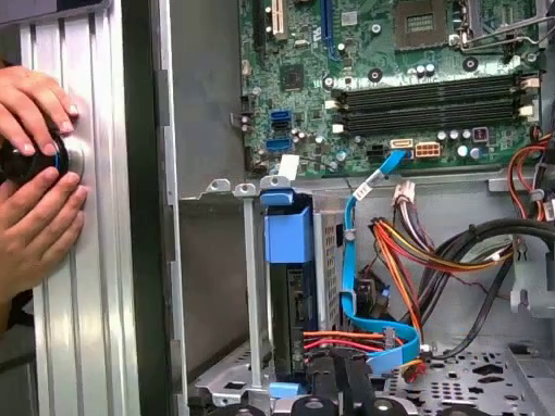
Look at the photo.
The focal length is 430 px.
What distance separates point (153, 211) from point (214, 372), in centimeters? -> roughly 11.1 cm
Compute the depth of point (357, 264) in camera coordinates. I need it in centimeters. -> roughly 36.9 cm
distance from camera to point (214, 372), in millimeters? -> roughly 274 mm
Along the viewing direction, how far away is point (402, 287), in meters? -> roughly 0.291 m
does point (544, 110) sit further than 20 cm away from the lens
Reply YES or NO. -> YES
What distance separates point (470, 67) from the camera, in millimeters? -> roughly 331 mm
